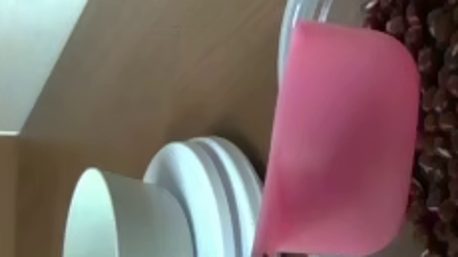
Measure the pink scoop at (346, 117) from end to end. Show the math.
Actual size ≈ 4.0 cm
Edge pixels: (326, 254), (360, 30)
Size in pixels = √((360 − 326)² + (254 − 30)²) = 227 px
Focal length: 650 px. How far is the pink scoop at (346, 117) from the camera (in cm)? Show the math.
Depth = focal length × actual size ÷ size in pixels = 650 × 4.0 ÷ 227 = 11.5 cm
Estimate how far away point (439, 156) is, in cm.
18.0
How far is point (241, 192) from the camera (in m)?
0.342
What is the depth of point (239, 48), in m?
0.412
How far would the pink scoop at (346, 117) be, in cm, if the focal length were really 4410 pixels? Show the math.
Depth = focal length × actual size ÷ size in pixels = 4410 × 4.0 ÷ 227 = 77.7 cm
